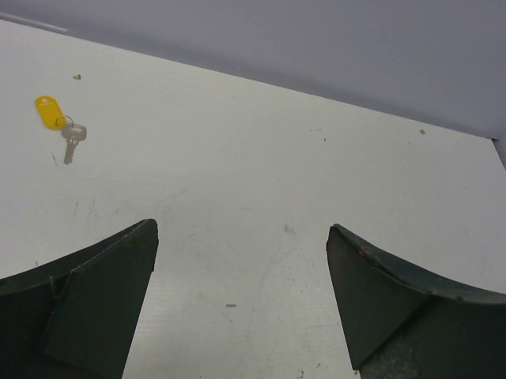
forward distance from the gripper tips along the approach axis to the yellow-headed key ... 0.216 m.
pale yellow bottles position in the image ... Pale yellow bottles not found.
